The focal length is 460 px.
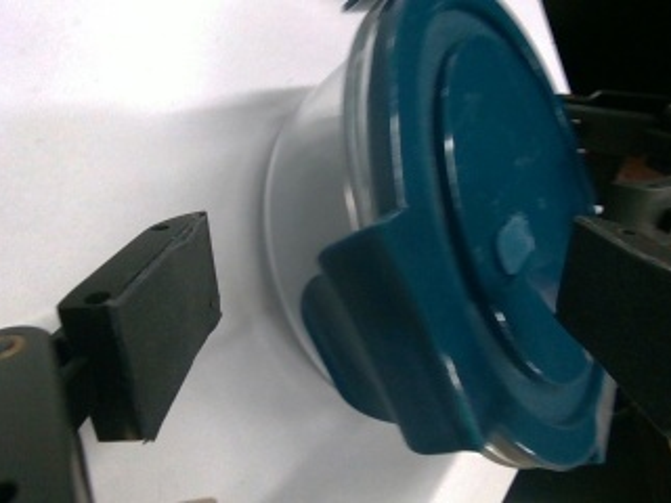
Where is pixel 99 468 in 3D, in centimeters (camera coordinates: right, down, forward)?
(-5.1, 4.7, 10.0)

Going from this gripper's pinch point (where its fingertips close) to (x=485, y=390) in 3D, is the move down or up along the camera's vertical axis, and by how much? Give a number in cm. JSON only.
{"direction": "down", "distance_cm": 3.3}

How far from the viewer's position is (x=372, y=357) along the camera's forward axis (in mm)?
92

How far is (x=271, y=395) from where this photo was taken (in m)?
0.136

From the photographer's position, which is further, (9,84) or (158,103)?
(158,103)

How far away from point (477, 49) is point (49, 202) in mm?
118

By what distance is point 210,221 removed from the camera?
0.134m

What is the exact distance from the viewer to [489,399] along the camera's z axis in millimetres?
93

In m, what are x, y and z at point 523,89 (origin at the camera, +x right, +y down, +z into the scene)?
(0.064, -0.056, 0.152)

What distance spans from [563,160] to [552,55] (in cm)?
36.9

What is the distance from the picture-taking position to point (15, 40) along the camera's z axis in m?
0.108

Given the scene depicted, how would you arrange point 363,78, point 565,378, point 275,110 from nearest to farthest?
point 363,78 → point 565,378 → point 275,110

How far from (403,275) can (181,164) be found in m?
0.080

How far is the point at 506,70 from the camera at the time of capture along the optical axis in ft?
0.472

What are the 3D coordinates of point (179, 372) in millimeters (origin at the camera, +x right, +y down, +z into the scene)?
(-29, 23, 87)

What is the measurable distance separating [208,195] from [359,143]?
5.9 cm

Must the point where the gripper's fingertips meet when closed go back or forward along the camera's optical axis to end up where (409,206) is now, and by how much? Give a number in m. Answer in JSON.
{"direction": "back", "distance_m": 0.020}

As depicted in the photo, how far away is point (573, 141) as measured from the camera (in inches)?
7.05

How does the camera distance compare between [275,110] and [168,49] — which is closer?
[168,49]

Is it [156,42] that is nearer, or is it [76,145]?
[76,145]

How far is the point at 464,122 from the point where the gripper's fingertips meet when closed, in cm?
3.7

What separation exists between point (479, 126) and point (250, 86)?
0.080 m

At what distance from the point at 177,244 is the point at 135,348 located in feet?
0.073

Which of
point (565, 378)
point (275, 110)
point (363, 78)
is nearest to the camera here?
point (363, 78)

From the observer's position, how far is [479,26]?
14.0 centimetres

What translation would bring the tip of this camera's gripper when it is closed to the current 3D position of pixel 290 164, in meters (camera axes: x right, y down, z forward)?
(-0.024, -0.023, 0.037)

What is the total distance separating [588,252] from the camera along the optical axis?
0.093m
